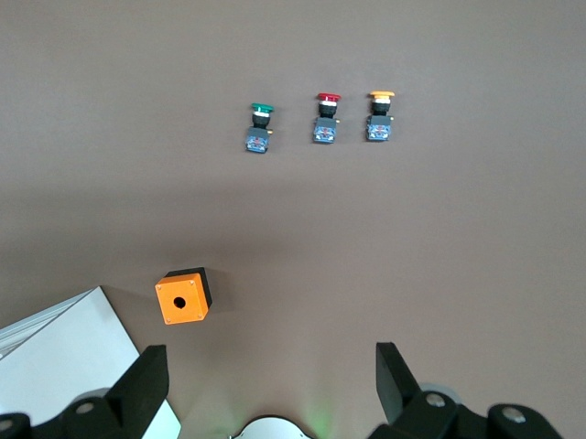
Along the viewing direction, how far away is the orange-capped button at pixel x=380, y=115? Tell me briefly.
Close to 57.4 cm.
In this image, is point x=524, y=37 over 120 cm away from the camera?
No
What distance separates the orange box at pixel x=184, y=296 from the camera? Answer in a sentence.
The orange box at pixel x=184, y=296 sits about 61.7 cm away.
